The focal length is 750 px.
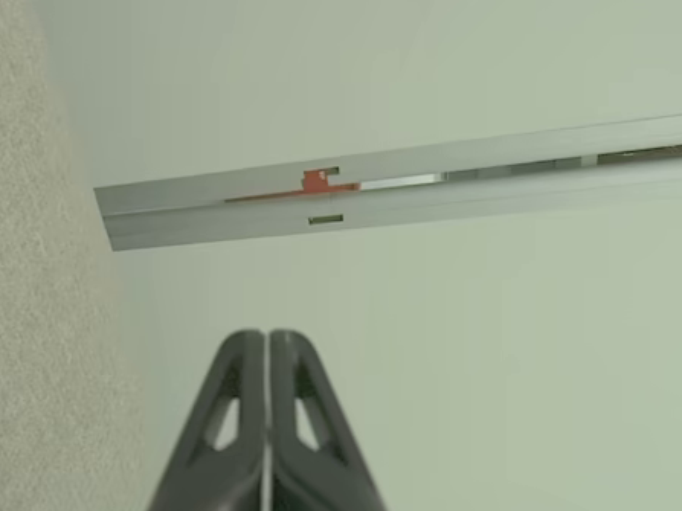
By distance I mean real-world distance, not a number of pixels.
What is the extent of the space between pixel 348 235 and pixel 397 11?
0.724 feet

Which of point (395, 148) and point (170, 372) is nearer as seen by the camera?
point (395, 148)

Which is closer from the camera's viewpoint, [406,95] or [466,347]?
[406,95]

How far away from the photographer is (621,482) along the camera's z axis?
0.940 metres

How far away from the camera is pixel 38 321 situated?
1.020 feet

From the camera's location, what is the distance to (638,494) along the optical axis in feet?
3.119

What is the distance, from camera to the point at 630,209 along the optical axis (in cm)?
76.6

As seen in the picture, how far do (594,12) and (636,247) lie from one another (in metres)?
0.243

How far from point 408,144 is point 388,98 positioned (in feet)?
0.159

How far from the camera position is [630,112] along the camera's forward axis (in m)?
0.711

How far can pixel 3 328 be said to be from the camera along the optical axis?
27.9 centimetres

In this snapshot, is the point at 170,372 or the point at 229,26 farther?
the point at 170,372

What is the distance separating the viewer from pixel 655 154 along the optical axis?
741 millimetres

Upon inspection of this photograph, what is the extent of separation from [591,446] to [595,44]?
0.474 metres

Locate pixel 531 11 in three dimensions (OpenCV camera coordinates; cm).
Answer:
(16.0, -20.7, 67.1)

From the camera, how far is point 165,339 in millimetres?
822

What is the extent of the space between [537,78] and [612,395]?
0.387 m

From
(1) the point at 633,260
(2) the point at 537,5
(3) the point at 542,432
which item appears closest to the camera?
(2) the point at 537,5

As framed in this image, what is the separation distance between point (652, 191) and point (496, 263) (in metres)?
0.157

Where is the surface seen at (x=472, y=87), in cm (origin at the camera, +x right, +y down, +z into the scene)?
(11.7, -15.0, 70.2)

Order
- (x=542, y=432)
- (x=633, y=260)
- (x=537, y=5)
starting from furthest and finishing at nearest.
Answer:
(x=542, y=432)
(x=633, y=260)
(x=537, y=5)

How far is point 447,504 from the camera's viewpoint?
0.953 metres

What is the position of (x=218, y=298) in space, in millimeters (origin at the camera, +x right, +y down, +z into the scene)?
(-132, 47, 803)
